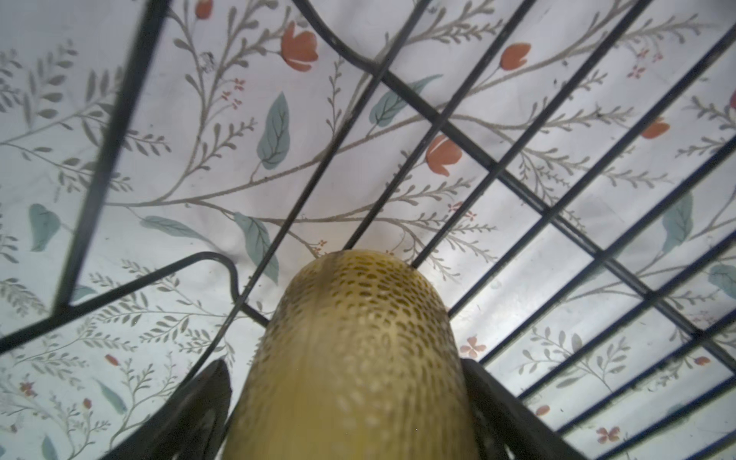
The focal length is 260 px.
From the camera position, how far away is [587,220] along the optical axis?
10.5 cm

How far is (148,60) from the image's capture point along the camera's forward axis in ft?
0.362

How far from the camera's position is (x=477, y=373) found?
0.264ft

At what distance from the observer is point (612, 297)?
113 mm

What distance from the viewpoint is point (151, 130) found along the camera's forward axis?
119mm

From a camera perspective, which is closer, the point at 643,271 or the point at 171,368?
the point at 643,271

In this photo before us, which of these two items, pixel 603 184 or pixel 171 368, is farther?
pixel 171 368

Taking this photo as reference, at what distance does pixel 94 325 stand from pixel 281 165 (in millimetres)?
160

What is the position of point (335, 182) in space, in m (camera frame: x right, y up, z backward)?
(-0.007, 0.019, -0.115)

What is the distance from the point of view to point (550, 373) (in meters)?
0.128

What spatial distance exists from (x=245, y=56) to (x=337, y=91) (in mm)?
39

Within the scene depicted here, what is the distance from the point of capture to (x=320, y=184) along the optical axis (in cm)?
11.6

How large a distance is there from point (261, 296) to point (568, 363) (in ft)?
0.516

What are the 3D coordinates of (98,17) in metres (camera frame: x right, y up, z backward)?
(-0.105, 0.083, -0.108)

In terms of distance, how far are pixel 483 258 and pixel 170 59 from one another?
15.8 cm

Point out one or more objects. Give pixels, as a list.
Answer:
- amber tumbler (357,318)

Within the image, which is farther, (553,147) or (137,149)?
(137,149)

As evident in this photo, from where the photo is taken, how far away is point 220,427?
8.6 cm
